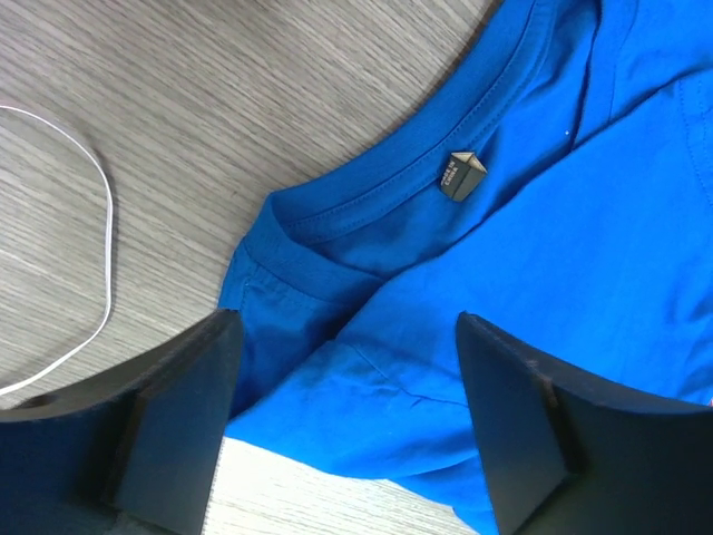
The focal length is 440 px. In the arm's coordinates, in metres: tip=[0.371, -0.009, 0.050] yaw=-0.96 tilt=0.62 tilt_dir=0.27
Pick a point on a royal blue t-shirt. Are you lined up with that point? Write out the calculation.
Royal blue t-shirt: at (577, 247)
Spot straight below the gripper: (333, 299)
Gap right in the image ≈ 0.114 m
Gap up in the image ≈ 0.013 m
Image right, in the arm's axes = (cos(yaw), sin(yaw)) = (cos(-0.96), sin(-0.96)) = (0.574, -0.819)
Image up, in the arm's axes = (-sin(yaw), cos(yaw)) = (0.819, 0.574)
Move = gap right · image right + gap up · image up = 0.114 · (0.574, -0.819) + 0.013 · (0.819, 0.574) = (0.076, -0.086) m
Target = tip + move = (0.371, -0.009) + (0.076, -0.086) = (0.447, -0.095) m
Distance to move = √(0.076² + (-0.086)²) = 0.115 m
Lined up (within 0.02 m)? 0.115 ≥ 0.02, so no
